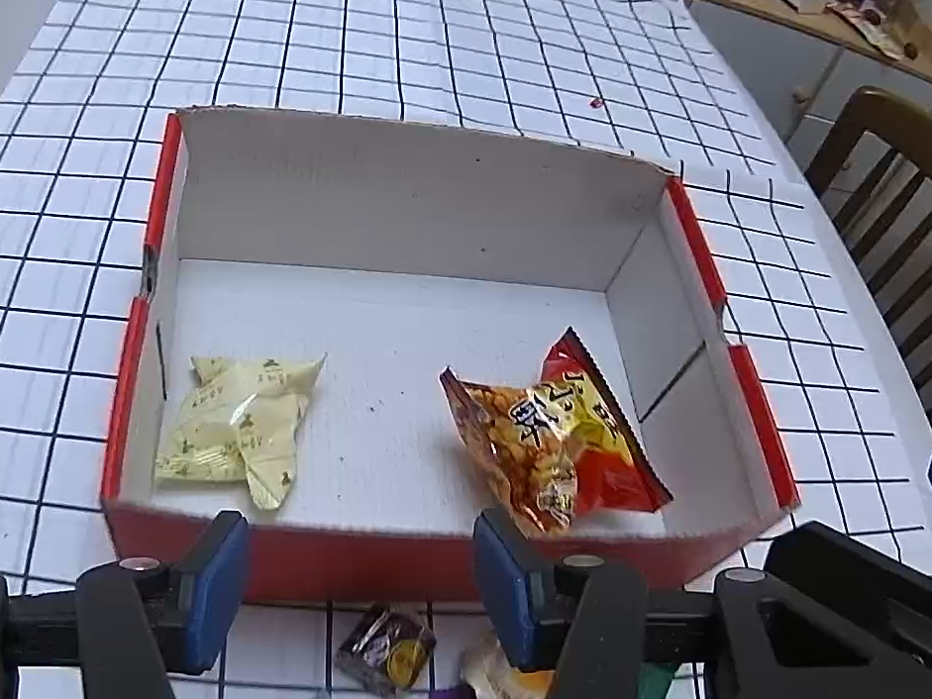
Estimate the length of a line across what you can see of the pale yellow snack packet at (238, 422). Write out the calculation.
True span ≈ 5.8 cm
Opposite edges: (178, 407), (296, 437)
Apparent span = sqrt((296 - 178)^2 + (437 - 407)^2) = 122 px
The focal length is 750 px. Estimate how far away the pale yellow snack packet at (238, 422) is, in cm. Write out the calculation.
Distance = focal length * true span / apparent span = 750 * 5.8 / 122 = 35.7 cm
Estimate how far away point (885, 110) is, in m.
0.785
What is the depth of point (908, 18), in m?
0.928
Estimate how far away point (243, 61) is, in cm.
55.8
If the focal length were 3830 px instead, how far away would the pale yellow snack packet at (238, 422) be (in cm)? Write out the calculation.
Distance = focal length * true span / apparent span = 3830 * 5.8 / 122 = 182.1 cm
